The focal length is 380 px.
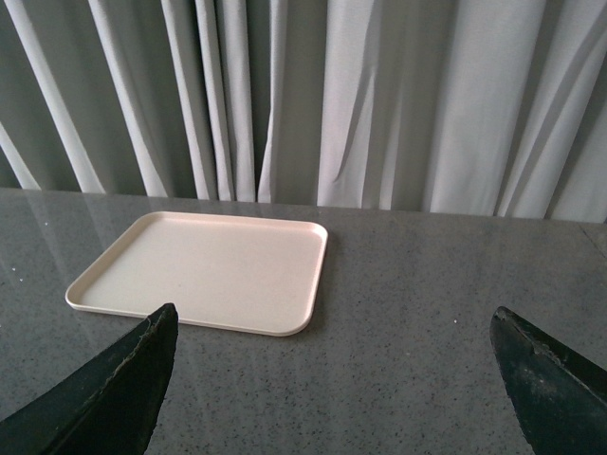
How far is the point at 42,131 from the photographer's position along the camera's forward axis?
0.694 metres

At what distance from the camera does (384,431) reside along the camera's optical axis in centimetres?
31.8

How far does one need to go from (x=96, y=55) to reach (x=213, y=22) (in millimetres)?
225

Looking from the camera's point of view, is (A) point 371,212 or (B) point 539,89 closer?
(B) point 539,89

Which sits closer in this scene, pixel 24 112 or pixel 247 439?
pixel 247 439

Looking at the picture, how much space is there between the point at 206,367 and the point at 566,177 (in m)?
0.568

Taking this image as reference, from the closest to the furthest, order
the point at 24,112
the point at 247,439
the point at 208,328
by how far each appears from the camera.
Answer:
the point at 247,439
the point at 208,328
the point at 24,112

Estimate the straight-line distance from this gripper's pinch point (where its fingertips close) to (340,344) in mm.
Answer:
316

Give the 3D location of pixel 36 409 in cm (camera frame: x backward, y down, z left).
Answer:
(-6.3, 3.0, 4.5)

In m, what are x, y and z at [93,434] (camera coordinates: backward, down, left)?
(-0.065, 0.035, 0.037)

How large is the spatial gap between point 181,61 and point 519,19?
1.448 ft

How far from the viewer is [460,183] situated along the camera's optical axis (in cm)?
58.7

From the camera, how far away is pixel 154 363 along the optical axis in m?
0.084

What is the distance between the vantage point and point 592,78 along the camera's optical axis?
0.458 m

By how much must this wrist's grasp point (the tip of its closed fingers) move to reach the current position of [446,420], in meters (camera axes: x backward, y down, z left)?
(-0.224, 0.141, -0.115)

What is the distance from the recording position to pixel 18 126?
669 mm

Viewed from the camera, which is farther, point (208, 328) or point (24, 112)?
point (24, 112)

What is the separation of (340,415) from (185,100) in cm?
49.1

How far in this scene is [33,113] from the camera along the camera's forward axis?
2.213 feet

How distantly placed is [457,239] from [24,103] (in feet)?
2.523

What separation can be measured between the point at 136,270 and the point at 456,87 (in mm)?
501

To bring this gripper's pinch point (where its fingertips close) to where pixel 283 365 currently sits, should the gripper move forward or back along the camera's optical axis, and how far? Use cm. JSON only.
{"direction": "forward", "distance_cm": 27.6}

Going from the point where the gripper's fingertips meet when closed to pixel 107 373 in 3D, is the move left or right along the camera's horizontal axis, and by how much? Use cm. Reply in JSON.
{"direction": "left", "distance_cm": 4.5}

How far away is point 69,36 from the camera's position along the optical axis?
0.588m

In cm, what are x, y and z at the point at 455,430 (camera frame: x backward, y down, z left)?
(-31.6, 16.8, -12.8)

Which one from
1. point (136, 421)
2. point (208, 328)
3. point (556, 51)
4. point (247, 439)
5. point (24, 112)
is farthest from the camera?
point (24, 112)

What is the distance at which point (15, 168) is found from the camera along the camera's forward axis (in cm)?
71.4
